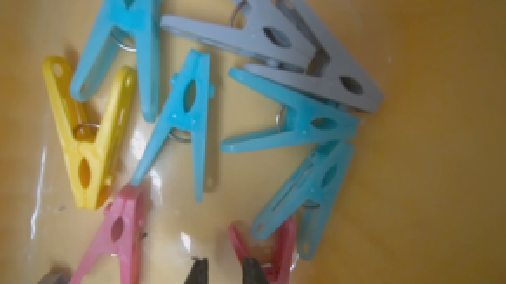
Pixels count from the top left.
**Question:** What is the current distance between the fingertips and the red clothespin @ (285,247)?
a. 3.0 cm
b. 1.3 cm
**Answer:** a

